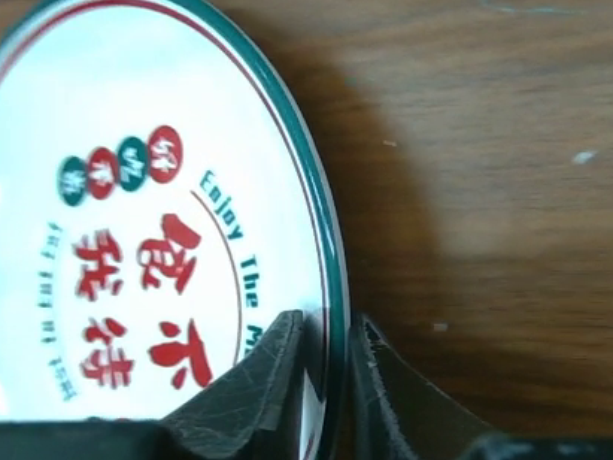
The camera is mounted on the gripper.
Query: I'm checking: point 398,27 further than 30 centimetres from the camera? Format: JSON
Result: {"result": false}
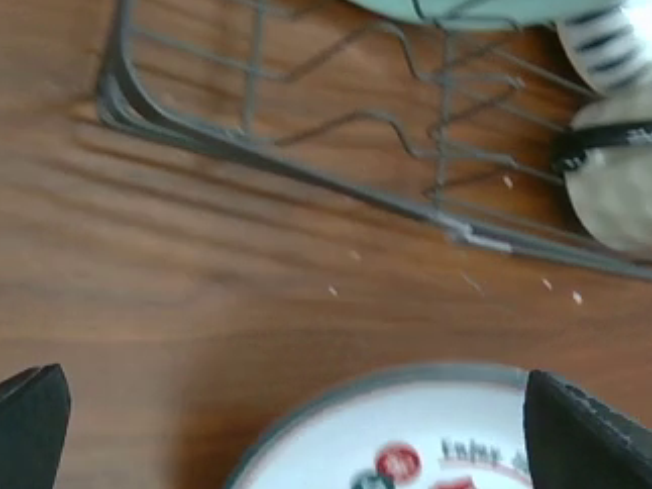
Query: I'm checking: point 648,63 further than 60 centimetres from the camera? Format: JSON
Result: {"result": false}
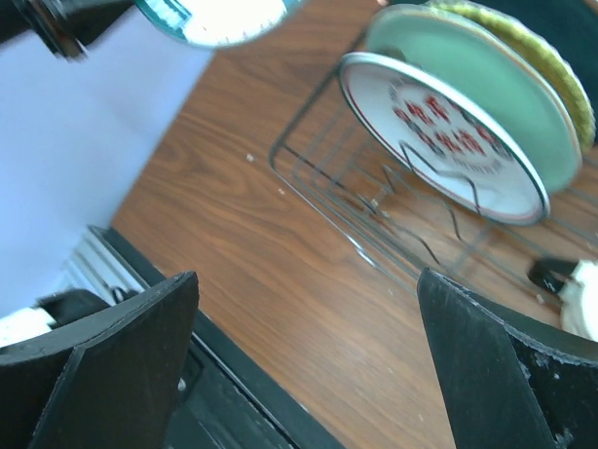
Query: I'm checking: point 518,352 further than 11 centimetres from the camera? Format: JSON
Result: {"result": false}
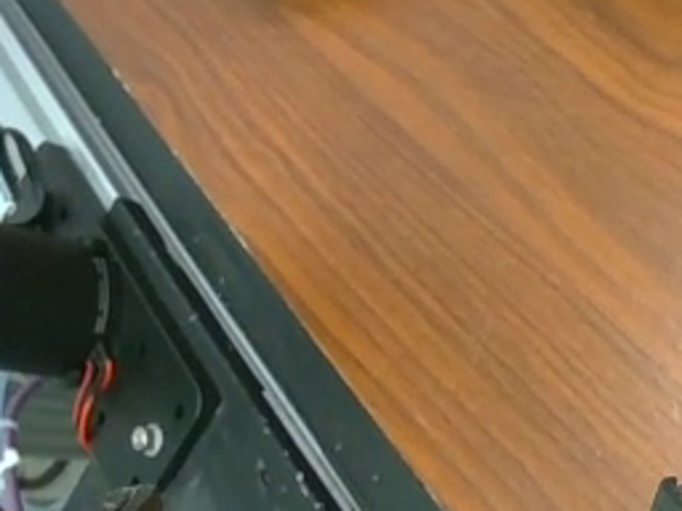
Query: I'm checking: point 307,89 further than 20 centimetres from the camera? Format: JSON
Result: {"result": true}
